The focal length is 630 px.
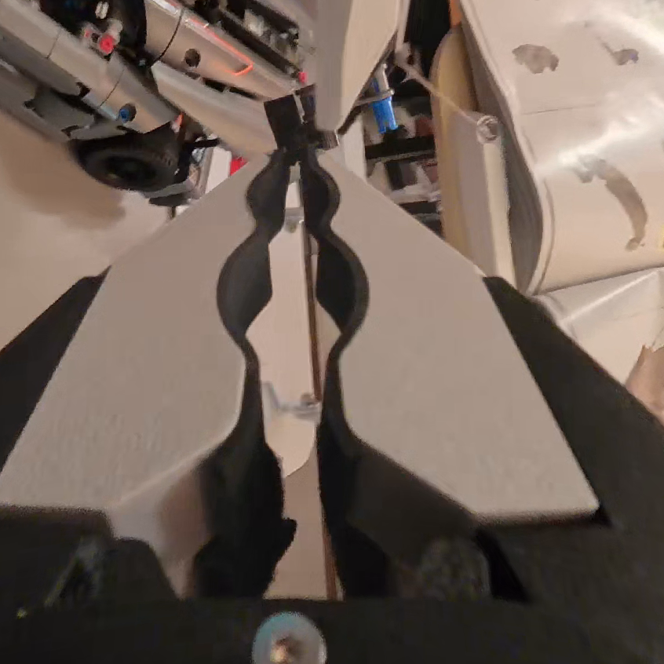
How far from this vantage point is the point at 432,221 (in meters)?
1.404

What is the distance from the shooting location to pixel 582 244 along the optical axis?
327mm

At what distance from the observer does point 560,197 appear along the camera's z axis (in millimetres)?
312

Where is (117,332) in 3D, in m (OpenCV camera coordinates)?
(-0.029, -0.001, 0.084)

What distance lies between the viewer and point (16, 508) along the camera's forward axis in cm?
6.6

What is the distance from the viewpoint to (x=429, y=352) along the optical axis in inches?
3.33

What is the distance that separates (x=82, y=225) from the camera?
29.4 centimetres

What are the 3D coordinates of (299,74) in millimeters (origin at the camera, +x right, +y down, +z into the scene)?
(-19, -144, 329)

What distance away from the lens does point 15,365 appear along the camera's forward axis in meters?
0.079

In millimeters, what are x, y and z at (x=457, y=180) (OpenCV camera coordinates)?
(65, -83, 329)

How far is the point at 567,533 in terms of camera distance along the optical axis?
6.9 cm

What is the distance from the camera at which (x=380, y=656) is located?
5.5 cm
